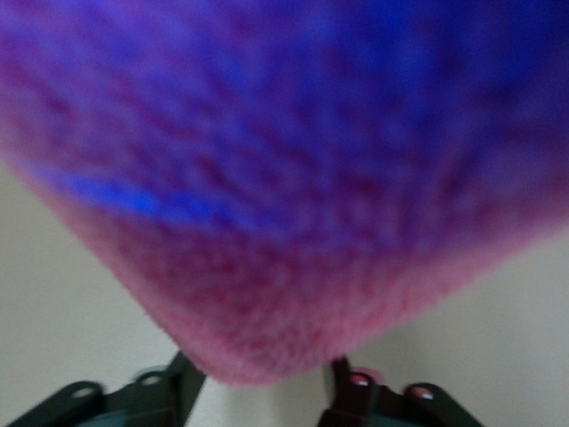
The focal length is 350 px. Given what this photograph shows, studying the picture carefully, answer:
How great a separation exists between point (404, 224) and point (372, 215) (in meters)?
0.01

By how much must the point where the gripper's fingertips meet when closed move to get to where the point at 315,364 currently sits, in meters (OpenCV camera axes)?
(0.024, 0.010, 0.004)

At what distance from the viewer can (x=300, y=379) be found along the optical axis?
0.28 metres

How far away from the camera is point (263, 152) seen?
0.377ft

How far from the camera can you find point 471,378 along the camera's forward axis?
29.5 cm

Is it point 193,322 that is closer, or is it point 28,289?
point 193,322

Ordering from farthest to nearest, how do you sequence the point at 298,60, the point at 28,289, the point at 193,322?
the point at 28,289 > the point at 193,322 > the point at 298,60

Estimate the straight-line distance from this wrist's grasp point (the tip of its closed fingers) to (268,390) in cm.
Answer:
14.0

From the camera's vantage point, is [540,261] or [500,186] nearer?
[500,186]

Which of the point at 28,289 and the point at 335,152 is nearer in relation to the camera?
the point at 335,152

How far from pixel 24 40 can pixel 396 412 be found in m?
0.16

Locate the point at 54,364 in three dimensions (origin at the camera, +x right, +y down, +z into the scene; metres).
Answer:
(-0.187, 0.118, 0.275)

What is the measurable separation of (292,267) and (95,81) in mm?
92

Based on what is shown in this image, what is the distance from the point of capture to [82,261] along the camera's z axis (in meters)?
0.30

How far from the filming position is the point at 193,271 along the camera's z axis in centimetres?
13.9

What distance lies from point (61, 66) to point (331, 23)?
3.28 inches

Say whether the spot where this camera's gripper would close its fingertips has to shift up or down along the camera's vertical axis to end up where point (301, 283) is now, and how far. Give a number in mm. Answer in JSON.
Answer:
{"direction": "up", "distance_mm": 35}

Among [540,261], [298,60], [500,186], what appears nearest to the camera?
[298,60]

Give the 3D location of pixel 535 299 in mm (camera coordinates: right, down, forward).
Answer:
(235, 78, 323)

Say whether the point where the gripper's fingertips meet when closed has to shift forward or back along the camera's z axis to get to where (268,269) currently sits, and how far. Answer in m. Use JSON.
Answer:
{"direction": "back", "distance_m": 0.027}

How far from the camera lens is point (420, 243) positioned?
0.422 ft

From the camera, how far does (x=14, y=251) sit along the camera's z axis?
0.30 meters

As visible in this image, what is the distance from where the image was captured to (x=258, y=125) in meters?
0.11

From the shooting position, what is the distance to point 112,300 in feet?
0.97

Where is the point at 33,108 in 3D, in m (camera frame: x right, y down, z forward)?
(-0.085, -0.036, 0.114)

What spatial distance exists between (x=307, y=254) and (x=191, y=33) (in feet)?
0.28

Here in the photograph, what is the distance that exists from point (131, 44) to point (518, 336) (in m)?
0.37
